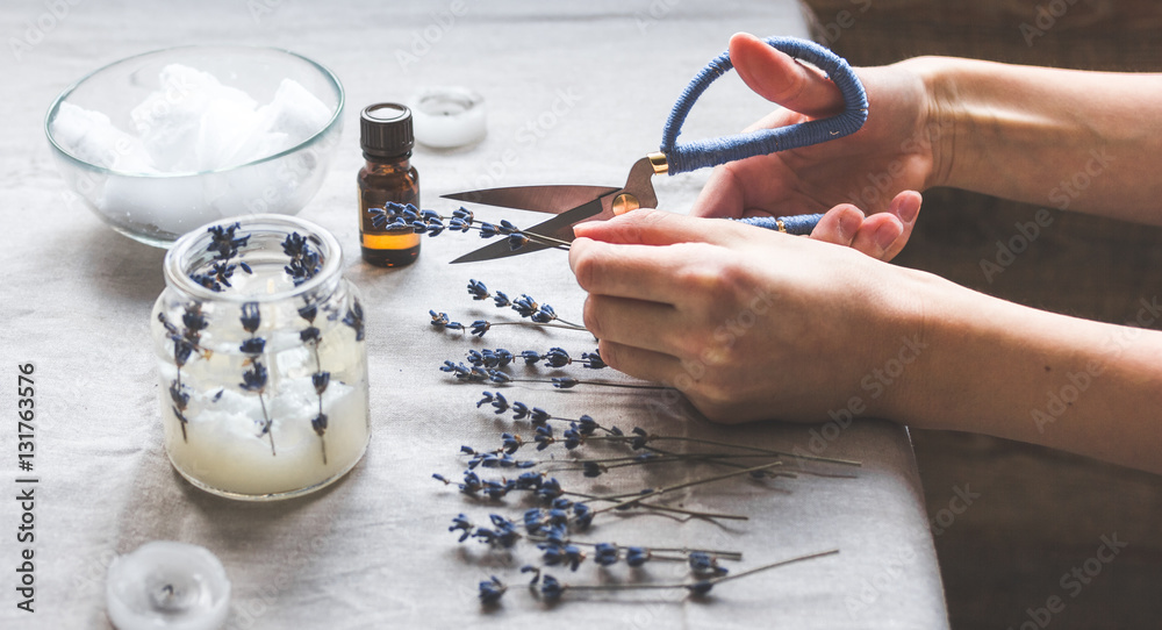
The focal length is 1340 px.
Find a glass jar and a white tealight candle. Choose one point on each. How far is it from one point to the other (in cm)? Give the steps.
Glass jar: at (260, 358), depth ≈ 45.5 cm
White tealight candle: at (447, 116), depth ≈ 66.7 cm
Gap across the image ≈ 12.1 cm
Depth gap = 66.7 - 45.5 = 21.2 cm
Total distance = sqrt(gap across the image^2 + depth gap^2) = sqrt(12.1^2 + 21.2^2) = 24.4 cm
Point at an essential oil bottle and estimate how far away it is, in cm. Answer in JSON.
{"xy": [387, 183], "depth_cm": 58.1}
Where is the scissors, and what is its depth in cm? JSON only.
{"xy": [681, 159], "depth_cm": 56.8}
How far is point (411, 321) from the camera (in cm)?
56.3
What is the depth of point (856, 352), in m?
0.51
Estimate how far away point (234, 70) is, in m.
0.66
